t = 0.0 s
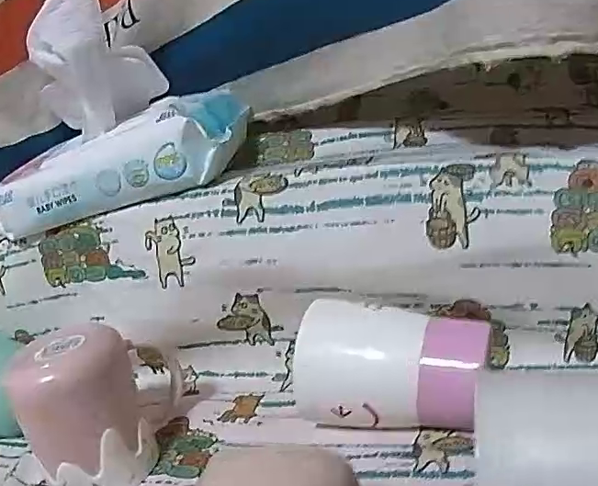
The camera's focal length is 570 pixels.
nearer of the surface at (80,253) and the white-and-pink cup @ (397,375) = white-and-pink cup @ (397,375)
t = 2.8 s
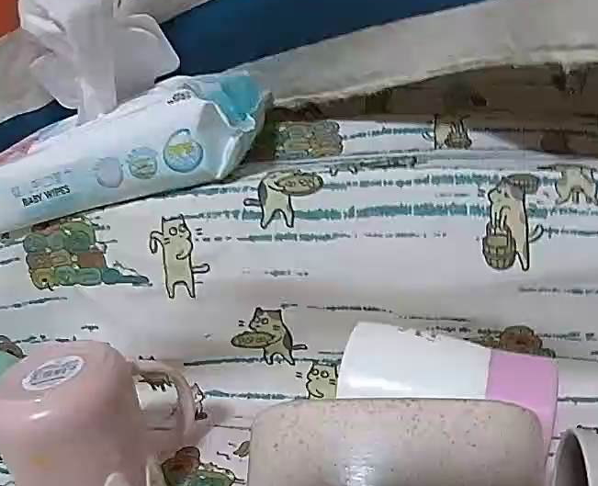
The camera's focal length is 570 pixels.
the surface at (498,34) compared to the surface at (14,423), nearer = surface at (14,423)
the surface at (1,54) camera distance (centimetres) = 40
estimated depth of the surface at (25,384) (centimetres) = 26
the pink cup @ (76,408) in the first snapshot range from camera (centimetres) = 29
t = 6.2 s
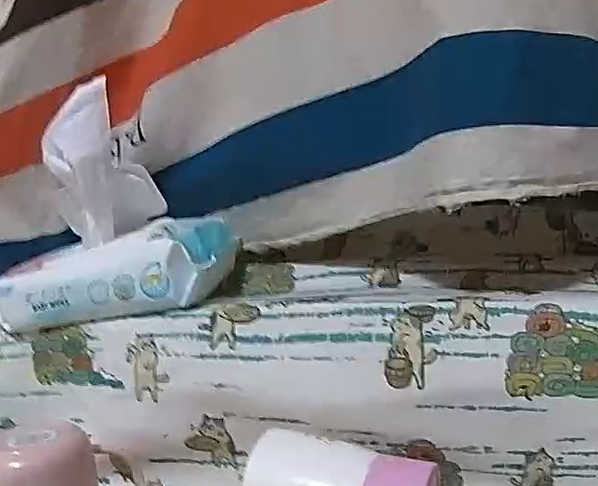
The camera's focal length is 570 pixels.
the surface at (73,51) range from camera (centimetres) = 49
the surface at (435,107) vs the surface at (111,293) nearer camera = surface at (435,107)
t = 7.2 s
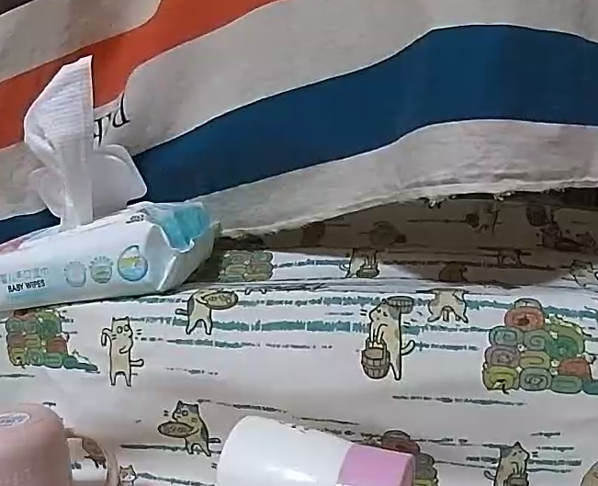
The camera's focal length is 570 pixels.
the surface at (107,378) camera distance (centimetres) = 41
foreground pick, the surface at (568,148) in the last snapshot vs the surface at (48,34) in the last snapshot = surface at (568,148) in the last snapshot
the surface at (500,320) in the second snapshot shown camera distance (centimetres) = 31
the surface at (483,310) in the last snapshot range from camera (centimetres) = 35
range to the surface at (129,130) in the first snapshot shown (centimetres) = 40
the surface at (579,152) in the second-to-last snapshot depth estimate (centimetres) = 34
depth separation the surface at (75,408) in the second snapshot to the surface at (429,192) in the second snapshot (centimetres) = 7
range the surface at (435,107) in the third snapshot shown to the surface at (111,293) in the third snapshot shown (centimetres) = 27
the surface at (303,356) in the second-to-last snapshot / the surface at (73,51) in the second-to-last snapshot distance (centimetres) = 36
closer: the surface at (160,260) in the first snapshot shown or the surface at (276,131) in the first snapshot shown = surface at (160,260) in the first snapshot shown
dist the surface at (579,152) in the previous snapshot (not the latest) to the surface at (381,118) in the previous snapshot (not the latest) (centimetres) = 14
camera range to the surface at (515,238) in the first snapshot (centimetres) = 34
